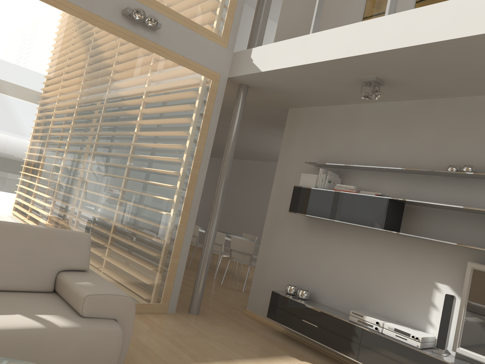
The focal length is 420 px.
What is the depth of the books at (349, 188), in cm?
436.1
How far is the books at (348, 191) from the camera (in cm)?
435.4
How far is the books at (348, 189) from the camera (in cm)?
435.4
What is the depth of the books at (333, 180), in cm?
458.7
